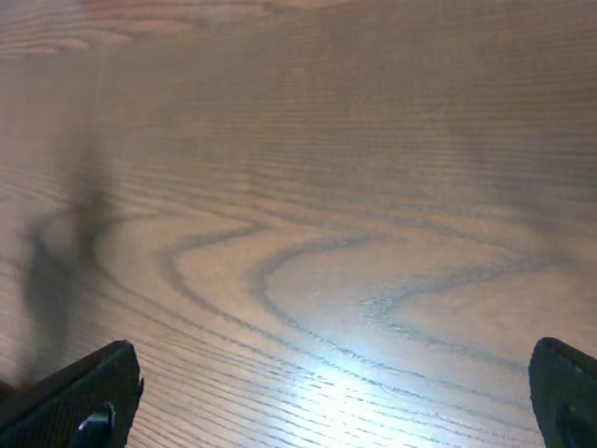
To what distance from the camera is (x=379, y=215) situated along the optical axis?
10.38 inches

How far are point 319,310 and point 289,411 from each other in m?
0.071

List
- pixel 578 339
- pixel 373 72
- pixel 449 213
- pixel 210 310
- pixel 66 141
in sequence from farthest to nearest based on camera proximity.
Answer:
pixel 66 141
pixel 210 310
pixel 373 72
pixel 449 213
pixel 578 339

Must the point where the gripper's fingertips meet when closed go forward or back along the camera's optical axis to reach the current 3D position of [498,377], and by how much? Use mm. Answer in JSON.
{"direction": "forward", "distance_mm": 120}

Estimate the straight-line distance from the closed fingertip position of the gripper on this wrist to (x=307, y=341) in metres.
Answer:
0.186

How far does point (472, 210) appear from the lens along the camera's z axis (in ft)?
0.771

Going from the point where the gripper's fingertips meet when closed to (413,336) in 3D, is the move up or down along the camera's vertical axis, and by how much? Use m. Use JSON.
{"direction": "down", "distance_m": 0.034}

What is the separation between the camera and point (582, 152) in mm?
210

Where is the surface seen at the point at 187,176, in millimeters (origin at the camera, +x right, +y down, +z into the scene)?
(-95, -41, 356)

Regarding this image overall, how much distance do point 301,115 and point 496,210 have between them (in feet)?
0.517

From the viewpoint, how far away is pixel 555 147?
0.713 ft

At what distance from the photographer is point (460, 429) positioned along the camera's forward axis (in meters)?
0.220

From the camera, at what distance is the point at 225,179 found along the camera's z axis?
33.4 centimetres

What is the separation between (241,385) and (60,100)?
0.387m

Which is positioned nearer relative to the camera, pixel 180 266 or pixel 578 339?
pixel 578 339

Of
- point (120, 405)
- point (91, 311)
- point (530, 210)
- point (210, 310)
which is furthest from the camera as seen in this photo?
point (91, 311)

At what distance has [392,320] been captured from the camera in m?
0.249

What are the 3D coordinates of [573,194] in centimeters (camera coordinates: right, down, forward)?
(15.1, -1.6, 20.9)

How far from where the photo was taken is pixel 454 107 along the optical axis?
0.250 metres

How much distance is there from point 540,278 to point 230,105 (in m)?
0.265

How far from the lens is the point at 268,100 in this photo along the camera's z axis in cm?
32.5

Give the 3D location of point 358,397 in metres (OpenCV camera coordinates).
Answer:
(0.038, 0.109, 0.252)

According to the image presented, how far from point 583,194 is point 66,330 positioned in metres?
0.441

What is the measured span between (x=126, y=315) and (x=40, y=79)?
12.96 inches

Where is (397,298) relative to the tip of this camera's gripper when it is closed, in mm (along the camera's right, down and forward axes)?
(55, 12, 155)

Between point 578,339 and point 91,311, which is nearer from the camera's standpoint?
point 578,339

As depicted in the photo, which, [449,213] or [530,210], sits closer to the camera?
[530,210]
